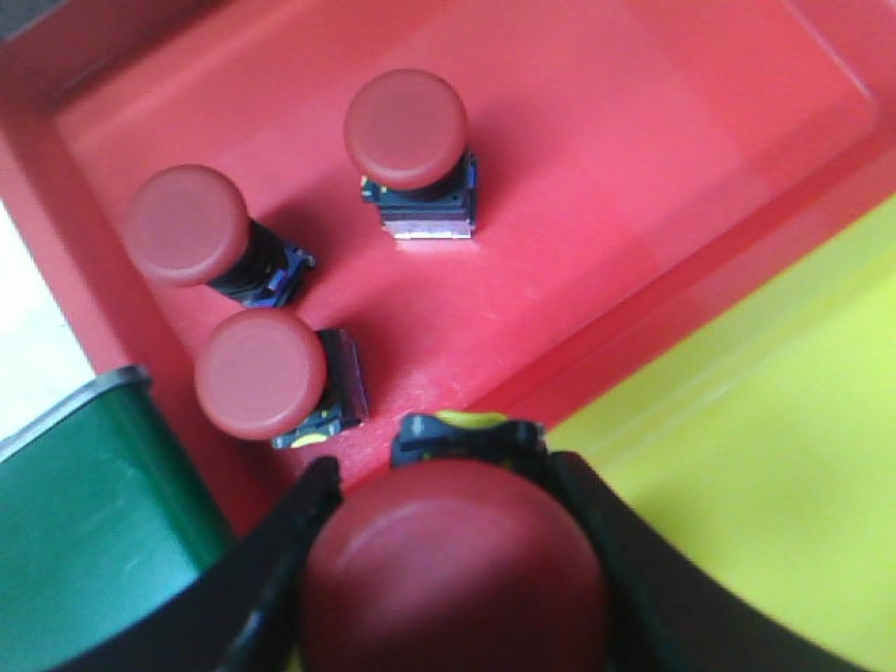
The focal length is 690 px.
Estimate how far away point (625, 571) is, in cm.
7.9
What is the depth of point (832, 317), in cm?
26.0
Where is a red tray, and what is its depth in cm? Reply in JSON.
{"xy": [669, 147], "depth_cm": 27.6}
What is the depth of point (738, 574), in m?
0.247
